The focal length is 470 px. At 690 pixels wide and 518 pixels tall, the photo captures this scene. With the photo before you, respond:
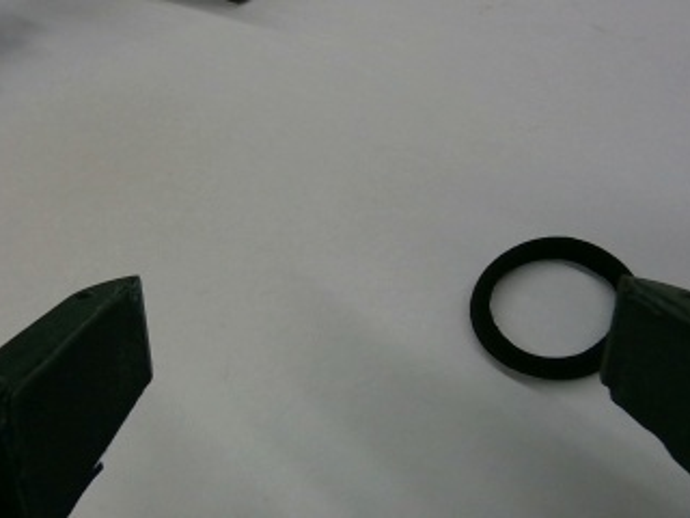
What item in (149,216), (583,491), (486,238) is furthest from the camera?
(149,216)

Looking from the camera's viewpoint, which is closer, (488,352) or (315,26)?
(488,352)

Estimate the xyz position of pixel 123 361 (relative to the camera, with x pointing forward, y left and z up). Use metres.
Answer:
(0.078, 0.038, -0.017)

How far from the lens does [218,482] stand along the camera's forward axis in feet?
0.416

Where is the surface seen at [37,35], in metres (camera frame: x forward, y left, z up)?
(0.345, 0.233, 0.169)

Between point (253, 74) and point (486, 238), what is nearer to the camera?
point (486, 238)

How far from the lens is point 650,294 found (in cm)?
7.9

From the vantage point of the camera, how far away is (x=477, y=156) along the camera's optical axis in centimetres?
18.4

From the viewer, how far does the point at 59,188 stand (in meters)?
0.222

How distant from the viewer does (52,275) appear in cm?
18.7

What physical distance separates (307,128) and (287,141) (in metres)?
0.011

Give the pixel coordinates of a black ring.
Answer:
(553, 305)

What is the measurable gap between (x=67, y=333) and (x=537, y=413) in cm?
11.1

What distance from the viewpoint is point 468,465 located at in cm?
11.9

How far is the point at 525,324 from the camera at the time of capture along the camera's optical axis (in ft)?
0.455

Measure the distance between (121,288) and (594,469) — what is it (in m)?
0.113

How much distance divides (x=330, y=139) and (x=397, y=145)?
0.101 feet

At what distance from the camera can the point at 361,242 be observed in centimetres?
16.9
